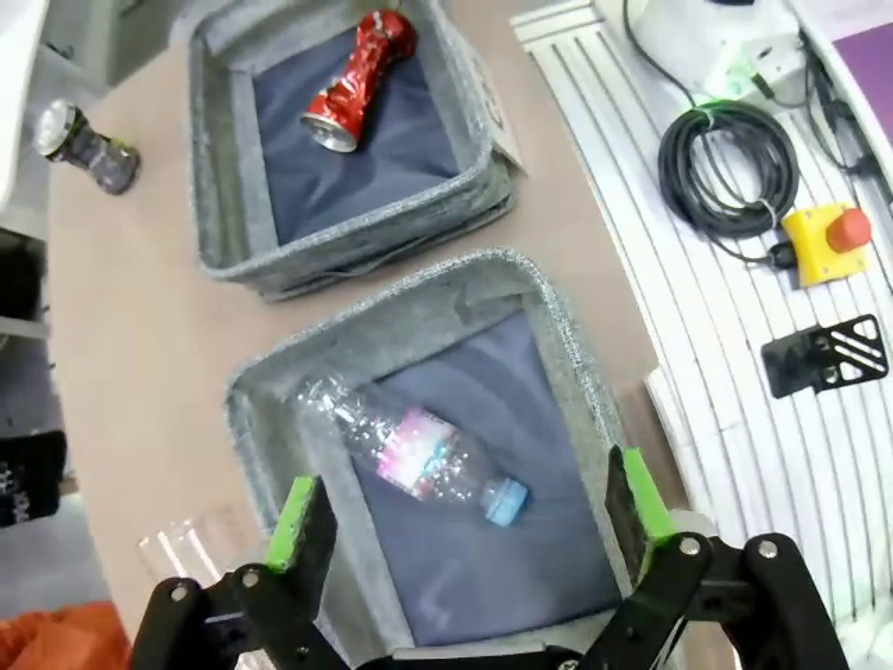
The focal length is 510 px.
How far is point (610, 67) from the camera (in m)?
0.510
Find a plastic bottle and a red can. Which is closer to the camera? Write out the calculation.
Plastic bottle: at (410, 447), depth ≈ 31.4 cm
Red can: at (332, 117), depth ≈ 35.3 cm
Comparison: 31.4 < 35.3
Answer: plastic bottle
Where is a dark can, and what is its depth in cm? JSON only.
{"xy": [66, 138], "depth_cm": 35.4}
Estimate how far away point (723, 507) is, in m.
0.439
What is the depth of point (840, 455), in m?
0.412
